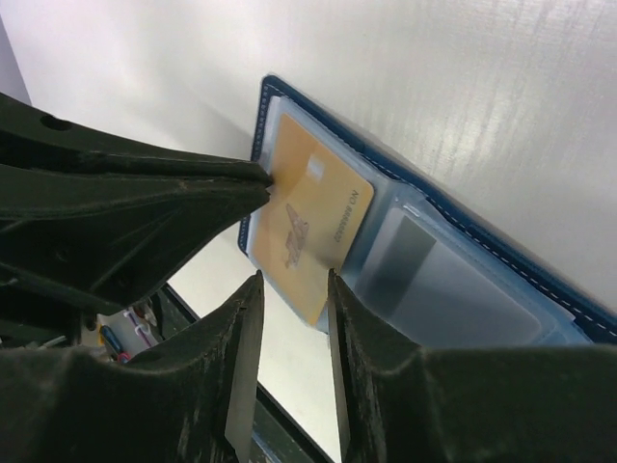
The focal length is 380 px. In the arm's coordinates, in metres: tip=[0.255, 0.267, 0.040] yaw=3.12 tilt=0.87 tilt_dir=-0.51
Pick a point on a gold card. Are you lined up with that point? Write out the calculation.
Gold card: at (311, 217)
Going straight down, the gripper lands at: (325, 266)
Offset right in the picture ≈ -0.008 m
Offset up in the picture ≈ 0.020 m
Picture right, in the arm's axes = (cos(yaw), sin(yaw)) = (cos(3.12), sin(3.12)) = (-1.000, 0.022)
Picture up, in the arm's axes = (-sin(yaw), cos(yaw)) = (-0.022, -1.000)
Move = offset right × picture right + offset up × picture up = -0.008 × (-1.000, 0.022) + 0.020 × (-0.022, -1.000) = (0.008, -0.020) m
New position = tip + move = (0.255, 0.267) + (0.008, -0.020) = (0.263, 0.247) m
Distance to move = √(0.008² + (-0.020)²) = 0.022 m
Lined up (within 0.02 m)? 0.022 ≥ 0.02, so no
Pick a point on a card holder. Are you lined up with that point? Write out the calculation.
Card holder: at (431, 269)
Going straight down, the gripper lands at: (325, 266)
Offset right in the picture ≈ 0.047 m
Offset up in the picture ≈ 0.020 m
Picture right, in the arm's axes = (cos(yaw), sin(yaw)) = (cos(3.12), sin(3.12)) = (-1.000, 0.022)
Picture up, in the arm's axes = (-sin(yaw), cos(yaw)) = (-0.022, -1.000)
Move = offset right × picture right + offset up × picture up = 0.047 × (-1.000, 0.022) + 0.020 × (-0.022, -1.000) = (-0.047, -0.019) m
New position = tip + move = (0.255, 0.267) + (-0.047, -0.019) = (0.208, 0.248) m
Distance to move = √((-0.047)² + (-0.019)²) = 0.051 m
Lined up (within 0.02 m)? 0.051 ≥ 0.02, so no
